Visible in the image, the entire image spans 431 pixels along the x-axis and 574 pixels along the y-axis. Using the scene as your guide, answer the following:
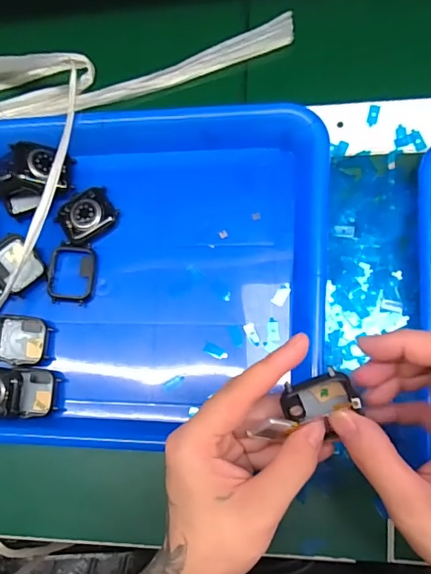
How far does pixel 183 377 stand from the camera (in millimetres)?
332

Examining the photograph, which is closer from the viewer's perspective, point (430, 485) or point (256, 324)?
point (430, 485)

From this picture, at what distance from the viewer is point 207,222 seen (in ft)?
1.176

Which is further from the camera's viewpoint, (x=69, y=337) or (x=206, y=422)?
(x=69, y=337)

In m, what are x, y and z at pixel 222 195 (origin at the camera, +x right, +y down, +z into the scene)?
(0.004, -0.066, 0.362)

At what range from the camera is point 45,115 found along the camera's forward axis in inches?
15.24

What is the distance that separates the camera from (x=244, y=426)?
0.237 metres

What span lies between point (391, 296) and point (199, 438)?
0.640 ft

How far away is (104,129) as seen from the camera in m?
0.360

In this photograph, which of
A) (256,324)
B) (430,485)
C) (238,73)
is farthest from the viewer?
(238,73)

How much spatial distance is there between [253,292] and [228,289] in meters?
0.019

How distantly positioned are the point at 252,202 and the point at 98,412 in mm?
200

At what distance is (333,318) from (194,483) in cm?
17.6

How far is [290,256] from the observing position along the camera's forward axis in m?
0.350

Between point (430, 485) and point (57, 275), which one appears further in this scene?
point (57, 275)

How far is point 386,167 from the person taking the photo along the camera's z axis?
0.367m

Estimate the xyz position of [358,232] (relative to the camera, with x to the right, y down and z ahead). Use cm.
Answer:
(10.5, -3.6, 35.2)

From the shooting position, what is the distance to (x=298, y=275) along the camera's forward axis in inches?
13.25

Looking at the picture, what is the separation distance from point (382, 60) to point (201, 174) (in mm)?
1302

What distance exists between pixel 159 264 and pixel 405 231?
184 millimetres

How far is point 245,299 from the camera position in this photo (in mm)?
343

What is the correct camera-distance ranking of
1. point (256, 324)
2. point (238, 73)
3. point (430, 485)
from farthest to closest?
point (238, 73)
point (256, 324)
point (430, 485)

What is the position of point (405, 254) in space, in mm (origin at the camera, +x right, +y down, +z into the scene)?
(139, -21, 349)
